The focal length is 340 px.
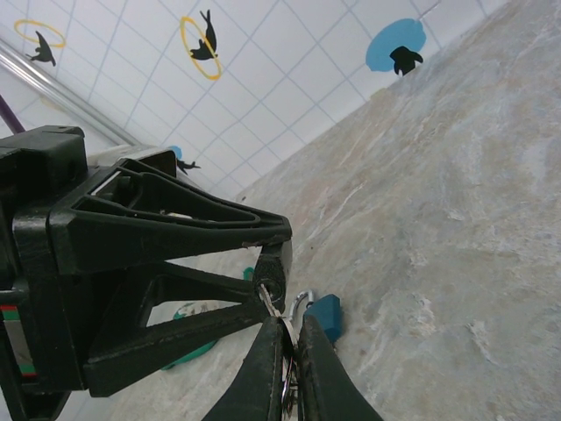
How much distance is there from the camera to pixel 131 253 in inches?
4.27

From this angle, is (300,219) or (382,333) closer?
(382,333)

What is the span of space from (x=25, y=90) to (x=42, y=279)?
81.5 centimetres

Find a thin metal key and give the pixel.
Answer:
(272,310)

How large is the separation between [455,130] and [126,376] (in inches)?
12.14

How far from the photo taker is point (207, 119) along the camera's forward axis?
2.278ft

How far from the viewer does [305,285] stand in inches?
13.32

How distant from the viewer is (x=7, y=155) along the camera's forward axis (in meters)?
0.099

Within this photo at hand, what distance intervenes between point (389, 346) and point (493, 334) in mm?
65

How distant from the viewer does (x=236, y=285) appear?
0.530 ft

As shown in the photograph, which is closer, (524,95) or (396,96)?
(524,95)

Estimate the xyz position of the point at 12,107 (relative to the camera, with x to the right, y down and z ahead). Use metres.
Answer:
(-0.549, -0.210, 0.687)

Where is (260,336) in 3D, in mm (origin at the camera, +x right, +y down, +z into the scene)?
(-5, 29, 79)

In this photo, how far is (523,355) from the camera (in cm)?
15.9

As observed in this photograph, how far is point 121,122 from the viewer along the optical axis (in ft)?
2.537

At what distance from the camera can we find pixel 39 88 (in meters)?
0.714

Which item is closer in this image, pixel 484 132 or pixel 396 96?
pixel 484 132

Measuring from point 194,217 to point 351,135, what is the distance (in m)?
0.374
